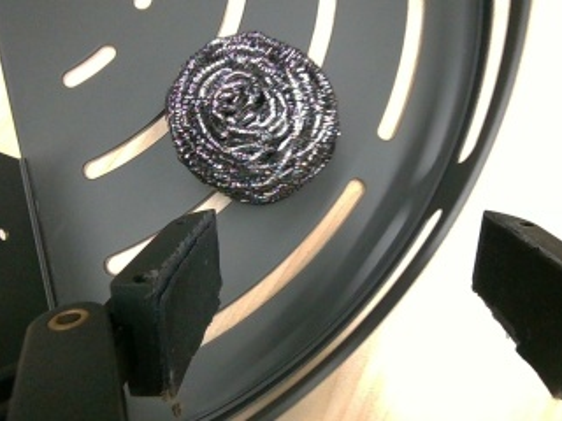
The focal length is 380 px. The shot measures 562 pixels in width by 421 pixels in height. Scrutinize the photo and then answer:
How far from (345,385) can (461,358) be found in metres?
0.049

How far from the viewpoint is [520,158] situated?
0.522ft

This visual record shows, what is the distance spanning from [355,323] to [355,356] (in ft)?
0.044

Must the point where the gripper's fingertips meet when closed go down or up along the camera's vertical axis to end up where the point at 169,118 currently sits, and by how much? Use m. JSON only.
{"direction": "up", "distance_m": 0.038}

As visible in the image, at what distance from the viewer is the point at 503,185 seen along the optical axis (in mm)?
158

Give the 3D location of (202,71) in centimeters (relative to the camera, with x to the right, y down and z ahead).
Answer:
(-2.5, -4.6, 12.8)

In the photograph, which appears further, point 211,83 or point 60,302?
point 60,302

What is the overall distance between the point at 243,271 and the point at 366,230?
2.10 inches

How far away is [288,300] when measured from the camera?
0.155 metres

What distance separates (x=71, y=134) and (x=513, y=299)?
17.3 centimetres

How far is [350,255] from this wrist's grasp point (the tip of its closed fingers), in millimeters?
46

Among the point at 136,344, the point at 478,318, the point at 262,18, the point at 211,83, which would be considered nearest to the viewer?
the point at 136,344

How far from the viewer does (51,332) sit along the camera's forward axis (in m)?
0.064

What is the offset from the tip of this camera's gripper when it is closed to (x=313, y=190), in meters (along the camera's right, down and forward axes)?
(-0.006, -0.016, 0.048)

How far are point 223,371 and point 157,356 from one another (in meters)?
0.092

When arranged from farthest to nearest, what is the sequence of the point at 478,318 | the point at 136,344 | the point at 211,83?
the point at 478,318
the point at 211,83
the point at 136,344

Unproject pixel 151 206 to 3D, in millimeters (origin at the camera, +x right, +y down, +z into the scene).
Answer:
(-53, -2, 163)

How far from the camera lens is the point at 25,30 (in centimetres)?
17.5

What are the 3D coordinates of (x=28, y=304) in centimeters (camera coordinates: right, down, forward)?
(-9.2, 3.4, 14.7)

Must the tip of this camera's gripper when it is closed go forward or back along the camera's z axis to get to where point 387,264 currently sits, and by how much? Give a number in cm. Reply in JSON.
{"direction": "forward", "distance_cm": 4.2}

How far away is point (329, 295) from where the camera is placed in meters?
0.154

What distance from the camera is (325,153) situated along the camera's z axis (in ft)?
0.434

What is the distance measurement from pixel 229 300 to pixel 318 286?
0.120 ft

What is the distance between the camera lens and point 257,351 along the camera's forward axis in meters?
0.154

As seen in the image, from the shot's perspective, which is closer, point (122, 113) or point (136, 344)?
point (136, 344)

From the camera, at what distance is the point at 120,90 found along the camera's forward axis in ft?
0.558

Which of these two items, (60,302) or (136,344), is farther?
(60,302)
